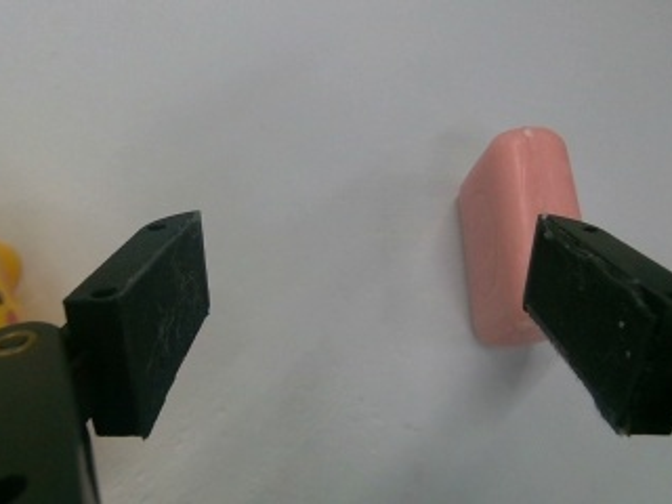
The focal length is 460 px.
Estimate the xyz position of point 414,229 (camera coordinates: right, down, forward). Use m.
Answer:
(0.036, -0.010, 0.211)

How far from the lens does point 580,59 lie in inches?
9.61

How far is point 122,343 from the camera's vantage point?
73mm

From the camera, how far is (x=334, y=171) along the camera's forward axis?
219 mm

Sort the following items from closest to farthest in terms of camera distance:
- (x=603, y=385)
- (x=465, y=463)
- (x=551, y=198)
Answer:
(x=603, y=385) → (x=551, y=198) → (x=465, y=463)

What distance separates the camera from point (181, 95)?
230mm

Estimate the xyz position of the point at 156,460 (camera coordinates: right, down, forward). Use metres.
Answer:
(-0.069, 0.081, 0.176)

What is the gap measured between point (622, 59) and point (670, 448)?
196mm

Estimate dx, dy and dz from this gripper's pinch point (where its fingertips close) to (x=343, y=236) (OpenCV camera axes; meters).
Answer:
(-0.002, -0.003, 0.101)

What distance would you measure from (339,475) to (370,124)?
160mm

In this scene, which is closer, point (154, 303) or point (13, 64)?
point (154, 303)

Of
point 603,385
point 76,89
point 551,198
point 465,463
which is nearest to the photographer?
point 603,385

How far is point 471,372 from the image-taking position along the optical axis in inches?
7.49

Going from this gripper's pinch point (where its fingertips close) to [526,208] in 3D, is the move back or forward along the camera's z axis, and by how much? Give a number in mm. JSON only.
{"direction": "forward", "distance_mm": 50}

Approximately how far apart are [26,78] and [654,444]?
1.095 feet

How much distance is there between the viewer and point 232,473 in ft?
0.57

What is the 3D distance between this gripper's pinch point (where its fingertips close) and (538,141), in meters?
0.10

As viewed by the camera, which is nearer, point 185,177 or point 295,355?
point 295,355

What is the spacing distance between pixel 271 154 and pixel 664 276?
17.6cm

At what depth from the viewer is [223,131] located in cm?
22.4

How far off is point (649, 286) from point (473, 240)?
118 mm

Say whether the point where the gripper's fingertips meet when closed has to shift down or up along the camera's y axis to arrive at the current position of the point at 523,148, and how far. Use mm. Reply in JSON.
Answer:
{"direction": "up", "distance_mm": 33}

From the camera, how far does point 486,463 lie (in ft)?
0.59

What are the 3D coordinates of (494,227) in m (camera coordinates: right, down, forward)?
(0.059, -0.009, 0.168)

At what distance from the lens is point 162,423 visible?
0.18 meters

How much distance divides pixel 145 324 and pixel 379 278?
134 millimetres

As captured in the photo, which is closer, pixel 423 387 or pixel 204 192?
pixel 423 387
